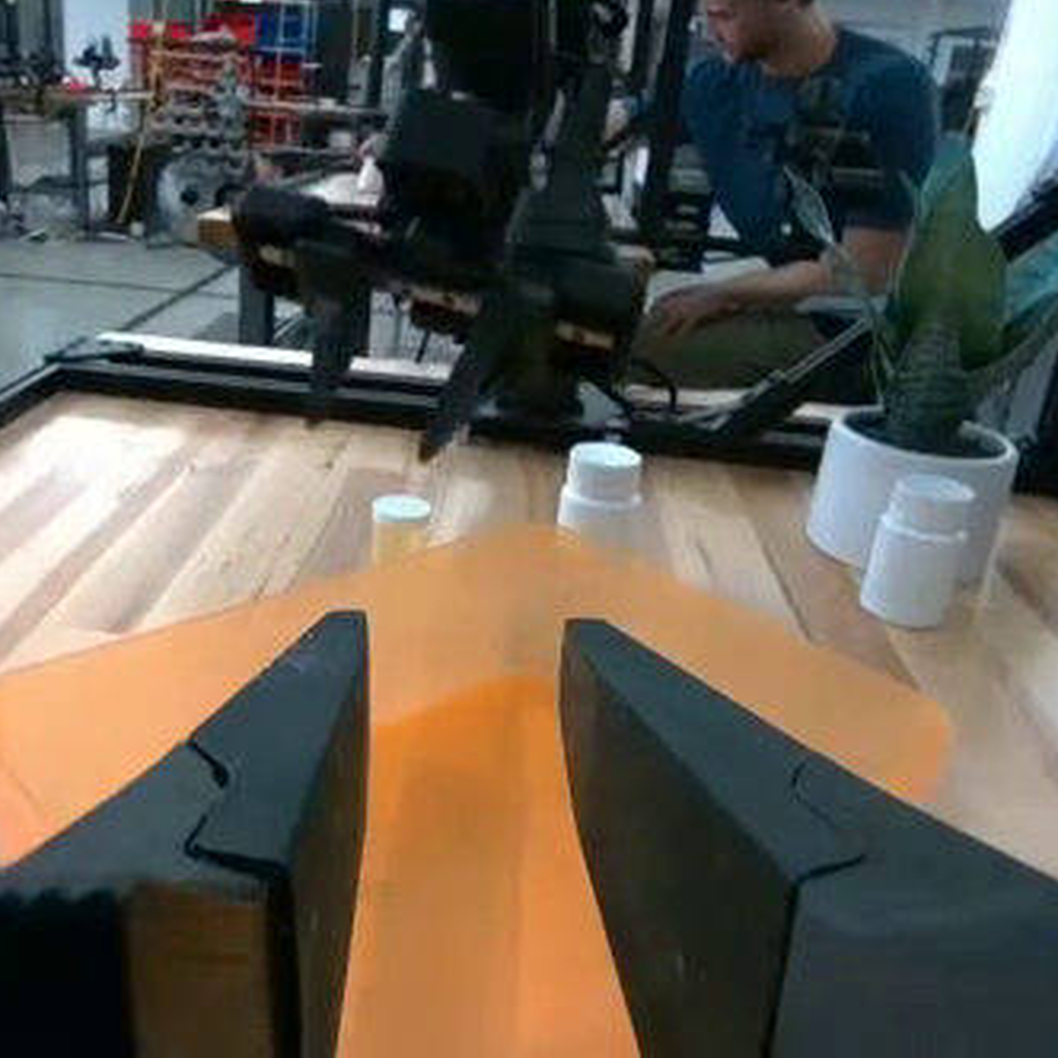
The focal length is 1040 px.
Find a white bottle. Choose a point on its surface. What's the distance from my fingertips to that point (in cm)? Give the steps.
Where the fingertips would meet: at (479, 674), depth ≈ 11.0 cm
White bottle: at (919, 543), depth ≈ 51.6 cm
Ahead = object depth - fingertip depth = 51.6 - 11.0 = 40.6 cm
Right of the fingertips ≈ 25.9 cm
Down from the fingertips ≈ 0.6 cm
Distance = √(ahead² + right² + down²) = √(40.6² + 25.9² + 0.6²) = 48.2 cm
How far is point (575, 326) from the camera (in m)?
0.446
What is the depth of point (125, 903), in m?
0.036
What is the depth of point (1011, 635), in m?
0.525
